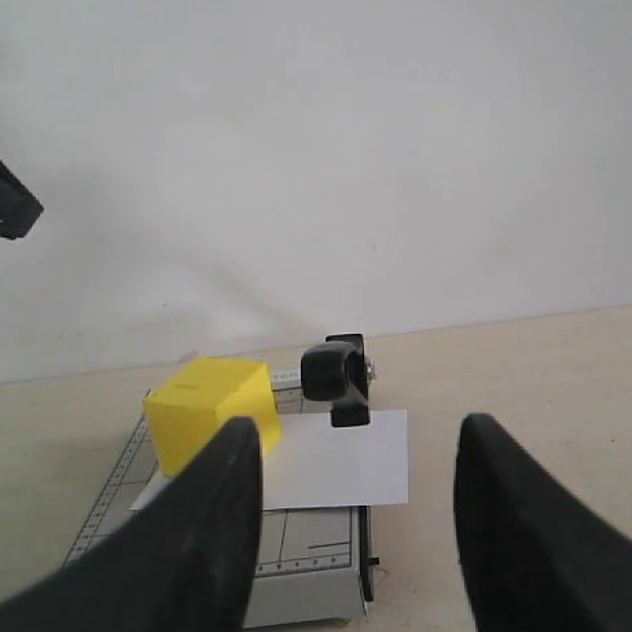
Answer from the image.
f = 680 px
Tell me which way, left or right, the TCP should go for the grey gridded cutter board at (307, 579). Left.
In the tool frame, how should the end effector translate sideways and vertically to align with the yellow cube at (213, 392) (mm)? 93 mm left, 152 mm down.
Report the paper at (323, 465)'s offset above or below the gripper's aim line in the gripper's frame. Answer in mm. 205 mm down.
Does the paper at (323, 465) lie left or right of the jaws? Left.
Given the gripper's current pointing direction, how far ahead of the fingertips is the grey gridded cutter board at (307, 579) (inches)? About 7.4 in.
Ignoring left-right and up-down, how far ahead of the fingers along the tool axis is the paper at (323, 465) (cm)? About 28.6 cm.
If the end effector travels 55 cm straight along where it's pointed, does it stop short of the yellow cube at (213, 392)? No.
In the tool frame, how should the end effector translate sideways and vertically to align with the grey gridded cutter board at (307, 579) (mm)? 27 mm left, 208 mm down.
